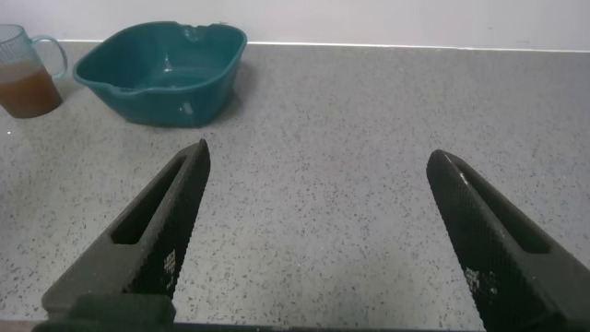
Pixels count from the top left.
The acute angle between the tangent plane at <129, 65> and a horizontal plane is 75°.
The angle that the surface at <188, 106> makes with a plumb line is 20°.
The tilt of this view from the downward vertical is 45°.
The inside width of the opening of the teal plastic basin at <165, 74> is 0.213 meters.
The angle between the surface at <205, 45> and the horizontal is 73°.
